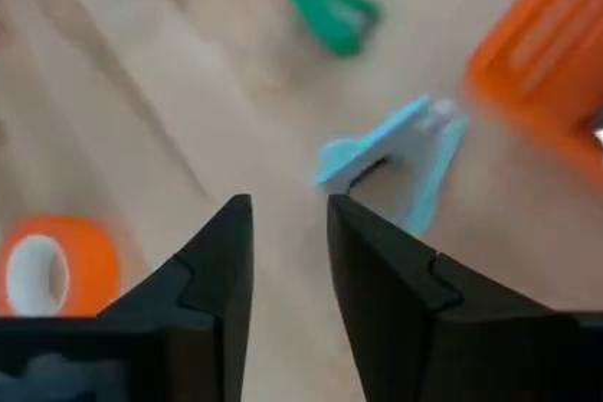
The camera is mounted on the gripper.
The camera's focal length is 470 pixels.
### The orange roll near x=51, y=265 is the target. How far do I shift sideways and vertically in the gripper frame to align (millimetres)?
It's 116 mm to the left and 89 mm down.

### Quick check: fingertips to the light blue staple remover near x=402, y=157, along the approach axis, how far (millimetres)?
Approximately 69 mm.

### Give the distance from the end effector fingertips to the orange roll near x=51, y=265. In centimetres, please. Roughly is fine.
About 18 cm.

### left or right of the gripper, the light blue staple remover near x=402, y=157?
My answer: right.

